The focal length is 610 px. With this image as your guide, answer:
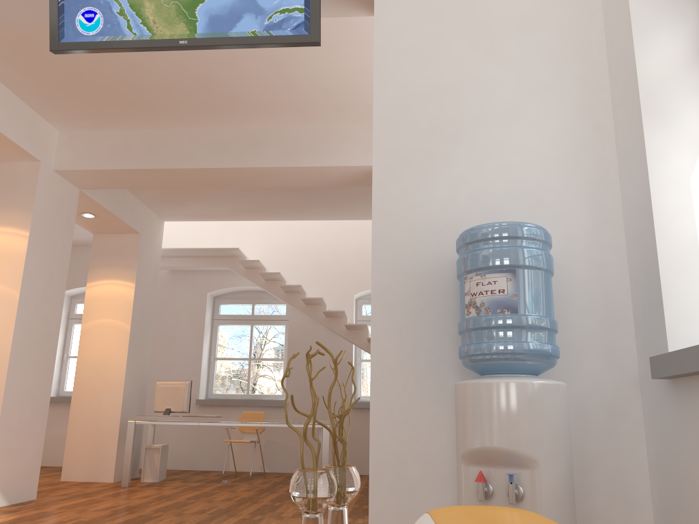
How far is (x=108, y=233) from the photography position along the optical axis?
7.72 meters

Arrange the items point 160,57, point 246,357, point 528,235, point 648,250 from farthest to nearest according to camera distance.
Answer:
point 246,357 > point 160,57 > point 648,250 > point 528,235

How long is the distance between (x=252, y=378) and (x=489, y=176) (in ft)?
29.7

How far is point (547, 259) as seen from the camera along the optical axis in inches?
90.4

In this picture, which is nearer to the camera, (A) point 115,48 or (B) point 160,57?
(A) point 115,48

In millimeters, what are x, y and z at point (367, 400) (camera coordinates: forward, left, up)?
(9151, -273, -2090)

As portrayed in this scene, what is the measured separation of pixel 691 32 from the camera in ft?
8.42

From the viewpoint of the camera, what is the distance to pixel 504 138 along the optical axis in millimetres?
2838

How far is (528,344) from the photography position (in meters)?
2.16

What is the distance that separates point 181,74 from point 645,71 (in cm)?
353

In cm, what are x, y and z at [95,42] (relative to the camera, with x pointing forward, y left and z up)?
(306, 129, 111)

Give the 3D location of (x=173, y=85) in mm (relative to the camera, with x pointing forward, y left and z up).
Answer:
(4992, 1450, 1455)

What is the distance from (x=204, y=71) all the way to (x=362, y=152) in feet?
5.12

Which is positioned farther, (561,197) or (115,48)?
(115,48)

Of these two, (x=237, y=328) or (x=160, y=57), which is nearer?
(x=160, y=57)

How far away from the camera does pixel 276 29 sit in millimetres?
2998

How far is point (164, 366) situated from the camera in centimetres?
919

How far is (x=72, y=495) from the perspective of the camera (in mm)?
5817

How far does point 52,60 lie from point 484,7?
3.40m

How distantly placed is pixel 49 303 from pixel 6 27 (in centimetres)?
283

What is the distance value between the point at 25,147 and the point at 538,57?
4462 mm

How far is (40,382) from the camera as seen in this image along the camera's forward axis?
218 inches

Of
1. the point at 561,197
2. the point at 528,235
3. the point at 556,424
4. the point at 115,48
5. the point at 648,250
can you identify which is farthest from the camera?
the point at 115,48
